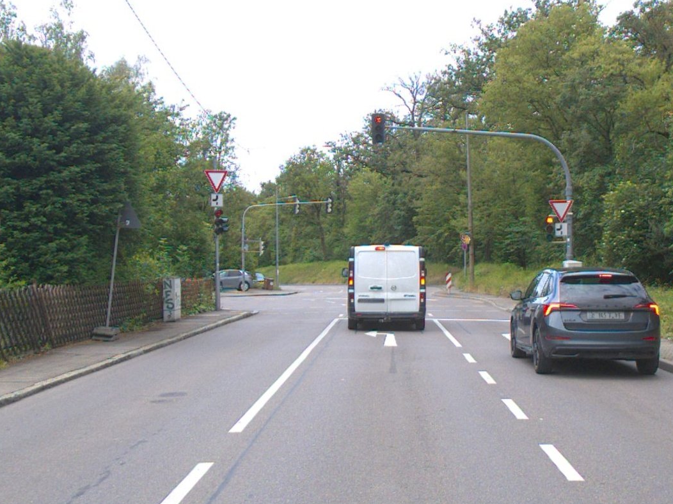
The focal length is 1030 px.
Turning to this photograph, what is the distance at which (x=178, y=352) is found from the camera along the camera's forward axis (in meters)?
19.9

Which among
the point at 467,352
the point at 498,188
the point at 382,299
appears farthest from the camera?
the point at 498,188

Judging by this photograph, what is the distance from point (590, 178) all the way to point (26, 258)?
2774 centimetres

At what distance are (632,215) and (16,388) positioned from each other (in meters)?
28.6

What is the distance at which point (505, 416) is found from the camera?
1070 centimetres

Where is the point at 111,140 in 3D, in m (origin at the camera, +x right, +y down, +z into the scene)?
(-4.38, -2.09, 20.58)

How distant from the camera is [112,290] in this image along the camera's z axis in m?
22.2

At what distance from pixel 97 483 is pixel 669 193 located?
2998 centimetres

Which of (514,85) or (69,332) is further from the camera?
(514,85)

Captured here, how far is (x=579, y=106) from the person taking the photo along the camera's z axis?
1684 inches

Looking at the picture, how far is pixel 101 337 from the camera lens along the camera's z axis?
818 inches

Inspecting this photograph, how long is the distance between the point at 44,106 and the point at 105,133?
2.03 meters

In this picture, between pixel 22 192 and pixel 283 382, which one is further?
pixel 22 192

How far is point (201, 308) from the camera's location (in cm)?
3219

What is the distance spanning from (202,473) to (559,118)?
44466 millimetres

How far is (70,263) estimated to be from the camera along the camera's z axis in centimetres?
1943

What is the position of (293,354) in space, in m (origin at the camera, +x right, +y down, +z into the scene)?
(-0.74, 1.73, 18.33)

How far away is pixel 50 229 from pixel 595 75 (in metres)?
28.1

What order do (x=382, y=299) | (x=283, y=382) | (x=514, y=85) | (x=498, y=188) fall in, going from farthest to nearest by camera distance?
(x=498, y=188) → (x=514, y=85) → (x=382, y=299) → (x=283, y=382)

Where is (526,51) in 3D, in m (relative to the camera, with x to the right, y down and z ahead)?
(9.34, -9.40, 50.29)

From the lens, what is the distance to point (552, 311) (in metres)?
13.8

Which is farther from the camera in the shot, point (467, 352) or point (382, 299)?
point (382, 299)

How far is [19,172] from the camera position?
1968cm
